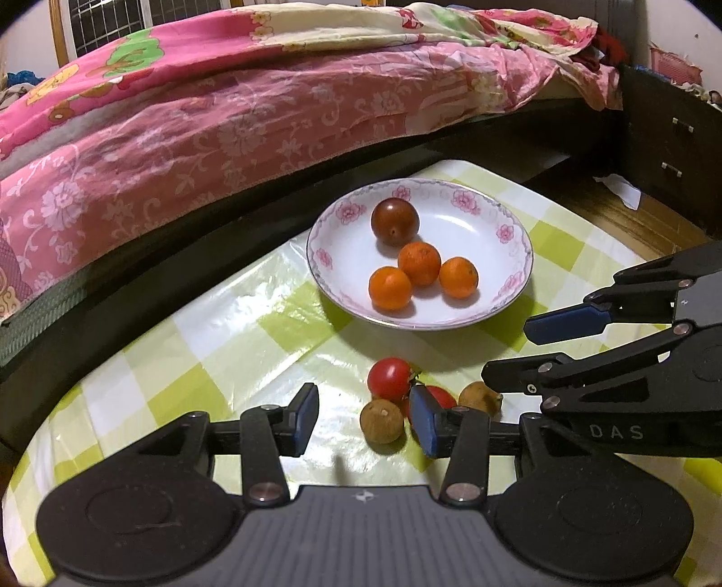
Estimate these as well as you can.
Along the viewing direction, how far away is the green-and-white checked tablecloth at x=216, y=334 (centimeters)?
25.2
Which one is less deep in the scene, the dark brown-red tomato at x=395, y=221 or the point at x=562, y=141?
dark brown-red tomato at x=395, y=221
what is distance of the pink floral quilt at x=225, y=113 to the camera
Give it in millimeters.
231
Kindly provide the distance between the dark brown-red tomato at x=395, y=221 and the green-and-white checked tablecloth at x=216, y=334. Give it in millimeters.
174
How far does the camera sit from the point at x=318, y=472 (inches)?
7.2
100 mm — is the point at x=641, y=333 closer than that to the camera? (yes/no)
no
